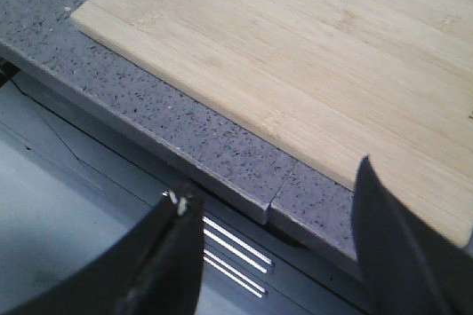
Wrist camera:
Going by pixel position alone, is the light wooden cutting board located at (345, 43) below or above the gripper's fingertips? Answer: above
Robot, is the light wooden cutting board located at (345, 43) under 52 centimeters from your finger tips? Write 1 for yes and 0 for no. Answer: 1
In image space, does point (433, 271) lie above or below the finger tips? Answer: below
